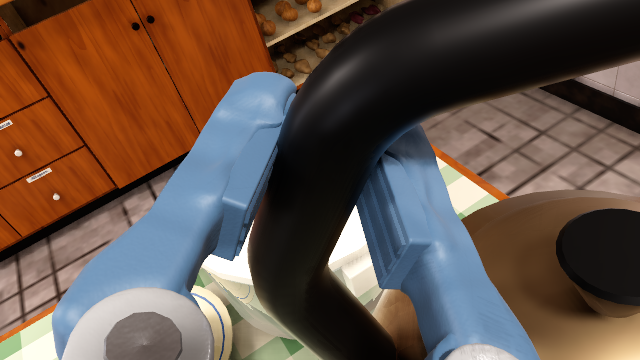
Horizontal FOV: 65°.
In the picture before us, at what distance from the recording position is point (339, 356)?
144 millimetres

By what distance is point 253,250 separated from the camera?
12.0cm

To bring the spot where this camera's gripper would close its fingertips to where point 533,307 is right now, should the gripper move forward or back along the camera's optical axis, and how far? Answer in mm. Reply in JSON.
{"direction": "forward", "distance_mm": 19}

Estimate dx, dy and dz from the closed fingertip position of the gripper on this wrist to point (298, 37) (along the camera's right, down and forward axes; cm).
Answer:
(-10.3, -66.5, 225.5)

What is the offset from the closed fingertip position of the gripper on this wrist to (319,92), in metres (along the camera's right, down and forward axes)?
(-0.001, -0.002, -0.035)

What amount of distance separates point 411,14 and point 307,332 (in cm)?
8.9

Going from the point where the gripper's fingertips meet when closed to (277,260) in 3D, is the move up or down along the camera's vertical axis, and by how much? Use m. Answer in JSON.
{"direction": "down", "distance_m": 0.031}

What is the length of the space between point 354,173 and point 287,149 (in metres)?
0.014

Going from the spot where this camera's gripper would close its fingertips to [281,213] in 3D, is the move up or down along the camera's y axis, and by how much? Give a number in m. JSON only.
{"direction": "down", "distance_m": 0.020}

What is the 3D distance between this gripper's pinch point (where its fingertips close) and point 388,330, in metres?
0.085

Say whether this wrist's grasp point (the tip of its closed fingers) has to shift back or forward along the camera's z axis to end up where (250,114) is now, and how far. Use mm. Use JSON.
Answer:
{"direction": "back", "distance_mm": 20}

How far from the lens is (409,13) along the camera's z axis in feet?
0.265

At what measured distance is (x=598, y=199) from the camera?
6.48 inches

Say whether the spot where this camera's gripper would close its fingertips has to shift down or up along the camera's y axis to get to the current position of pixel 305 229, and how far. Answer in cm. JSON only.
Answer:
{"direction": "down", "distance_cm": 2.3}

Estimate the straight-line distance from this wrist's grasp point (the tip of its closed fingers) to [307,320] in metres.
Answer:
0.051

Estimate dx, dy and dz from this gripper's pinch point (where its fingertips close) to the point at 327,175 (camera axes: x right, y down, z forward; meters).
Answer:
(0.001, 0.012, -0.028)

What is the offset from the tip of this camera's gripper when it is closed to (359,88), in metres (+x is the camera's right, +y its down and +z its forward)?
(0.006, -0.002, -0.039)

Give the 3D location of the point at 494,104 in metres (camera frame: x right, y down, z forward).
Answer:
(0.660, -0.285, 1.889)

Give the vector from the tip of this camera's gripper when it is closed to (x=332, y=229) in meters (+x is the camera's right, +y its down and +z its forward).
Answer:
(0.002, 0.024, -0.014)

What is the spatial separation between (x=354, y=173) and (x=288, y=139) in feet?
0.047
